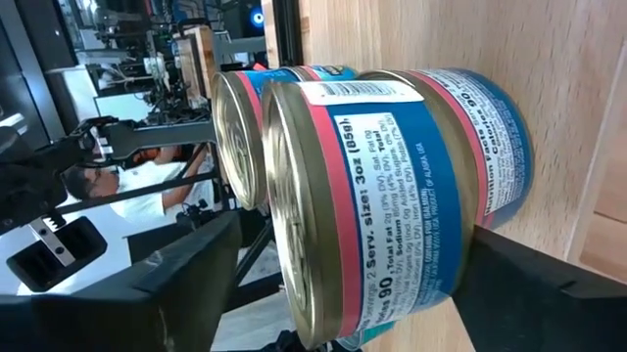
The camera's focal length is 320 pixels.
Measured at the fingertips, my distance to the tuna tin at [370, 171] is 4 cm.
